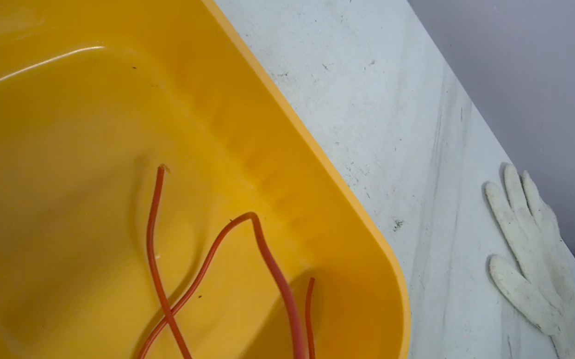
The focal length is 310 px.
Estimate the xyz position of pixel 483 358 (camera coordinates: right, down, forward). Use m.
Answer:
(0.178, 0.152, 0.258)

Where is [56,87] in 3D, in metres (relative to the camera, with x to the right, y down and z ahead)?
(-0.119, -0.043, 0.175)

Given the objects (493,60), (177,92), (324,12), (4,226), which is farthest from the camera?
(493,60)

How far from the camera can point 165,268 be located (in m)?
0.17

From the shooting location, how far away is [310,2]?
0.28 metres

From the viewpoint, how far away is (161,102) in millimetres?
197

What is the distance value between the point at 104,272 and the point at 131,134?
0.07 metres

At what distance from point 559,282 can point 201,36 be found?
0.42m

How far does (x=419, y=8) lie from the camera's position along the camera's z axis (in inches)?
16.15

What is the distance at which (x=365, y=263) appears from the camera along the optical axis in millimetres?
171

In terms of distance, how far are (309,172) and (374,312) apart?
8.3 centimetres

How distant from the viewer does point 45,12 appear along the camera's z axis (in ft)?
0.53

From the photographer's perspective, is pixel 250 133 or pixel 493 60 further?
pixel 493 60

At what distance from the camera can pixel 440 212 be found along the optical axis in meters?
0.28

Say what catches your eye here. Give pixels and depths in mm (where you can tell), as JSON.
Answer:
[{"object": "orange-red cable", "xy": [170, 318]}, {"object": "white glove", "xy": [533, 268], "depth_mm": 314}, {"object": "yellow bin", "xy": [302, 133], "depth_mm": 157}]

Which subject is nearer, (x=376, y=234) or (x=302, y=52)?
(x=376, y=234)

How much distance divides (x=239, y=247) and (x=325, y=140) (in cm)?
10.5

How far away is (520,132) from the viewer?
40.2 cm
